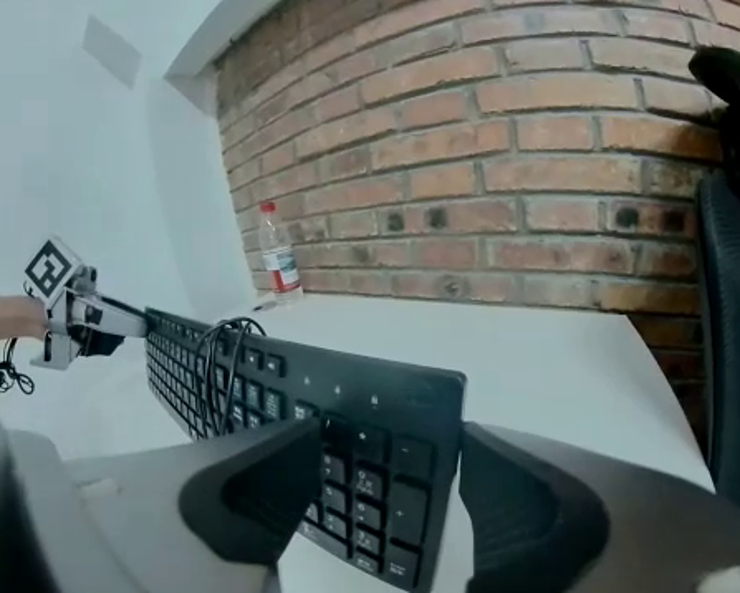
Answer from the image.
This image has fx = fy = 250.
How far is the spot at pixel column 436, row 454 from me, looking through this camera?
7.6 cm, roughly.
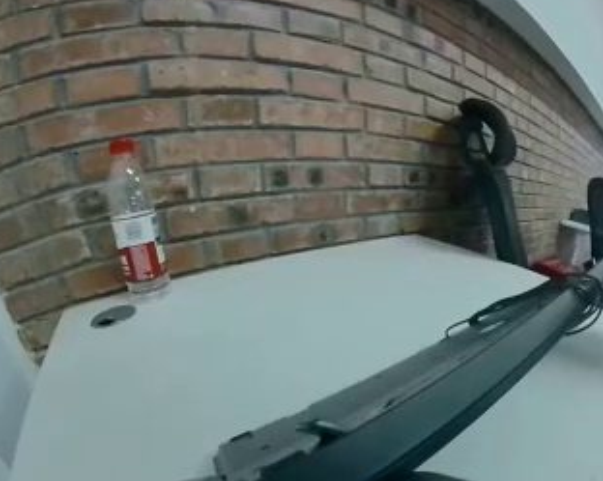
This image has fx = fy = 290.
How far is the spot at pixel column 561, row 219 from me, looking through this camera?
148.1 cm, roughly.
